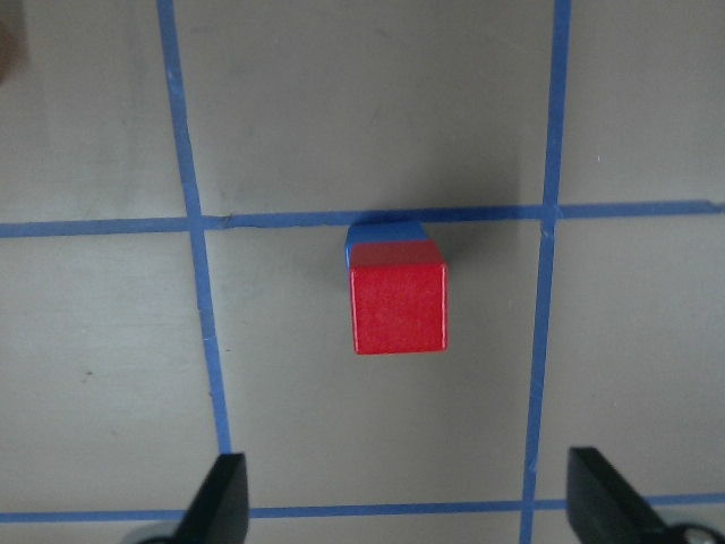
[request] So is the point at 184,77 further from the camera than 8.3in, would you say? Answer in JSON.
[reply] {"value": true}
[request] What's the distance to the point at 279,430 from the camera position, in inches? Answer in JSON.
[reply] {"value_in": 15.9}
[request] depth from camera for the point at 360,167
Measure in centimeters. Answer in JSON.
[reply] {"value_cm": 34.3}
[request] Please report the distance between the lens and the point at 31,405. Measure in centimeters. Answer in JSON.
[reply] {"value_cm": 39.7}
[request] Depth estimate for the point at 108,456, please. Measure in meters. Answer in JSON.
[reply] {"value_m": 0.410}
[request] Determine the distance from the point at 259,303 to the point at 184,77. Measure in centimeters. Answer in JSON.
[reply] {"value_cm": 15.4}
